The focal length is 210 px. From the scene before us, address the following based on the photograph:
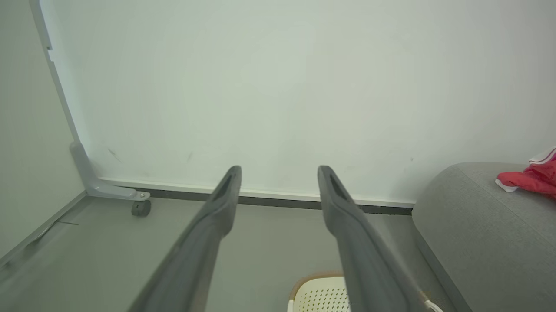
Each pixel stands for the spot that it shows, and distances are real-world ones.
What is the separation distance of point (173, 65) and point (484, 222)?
859 millimetres

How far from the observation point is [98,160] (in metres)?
0.700

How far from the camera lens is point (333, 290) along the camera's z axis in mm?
480

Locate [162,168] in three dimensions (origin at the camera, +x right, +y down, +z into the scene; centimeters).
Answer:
(-40.7, 1.6, 72.3)

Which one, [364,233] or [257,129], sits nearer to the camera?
[364,233]

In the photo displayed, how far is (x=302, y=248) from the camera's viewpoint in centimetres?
68.0

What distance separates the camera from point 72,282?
19.66 inches

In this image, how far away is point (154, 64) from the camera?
561 millimetres

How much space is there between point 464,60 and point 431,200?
40.8cm

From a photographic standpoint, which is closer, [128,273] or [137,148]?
[128,273]

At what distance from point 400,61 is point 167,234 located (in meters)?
0.862

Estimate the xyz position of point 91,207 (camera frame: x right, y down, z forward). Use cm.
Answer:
(-65.2, 15.3, 70.2)

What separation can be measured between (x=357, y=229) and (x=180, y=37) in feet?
2.096

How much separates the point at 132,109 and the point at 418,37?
0.834 m

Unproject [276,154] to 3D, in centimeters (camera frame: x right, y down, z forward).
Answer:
(-0.7, -3.3, 70.5)

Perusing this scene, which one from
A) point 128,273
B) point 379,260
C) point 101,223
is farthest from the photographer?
point 101,223

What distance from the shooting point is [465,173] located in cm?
54.1

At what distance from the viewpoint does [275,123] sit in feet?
2.137

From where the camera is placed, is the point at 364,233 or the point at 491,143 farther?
the point at 491,143

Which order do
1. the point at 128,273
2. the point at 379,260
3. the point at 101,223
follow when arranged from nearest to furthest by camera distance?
1. the point at 379,260
2. the point at 128,273
3. the point at 101,223

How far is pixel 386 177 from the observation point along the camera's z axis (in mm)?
755

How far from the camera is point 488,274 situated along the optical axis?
419 millimetres

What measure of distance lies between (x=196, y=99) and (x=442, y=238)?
787 millimetres
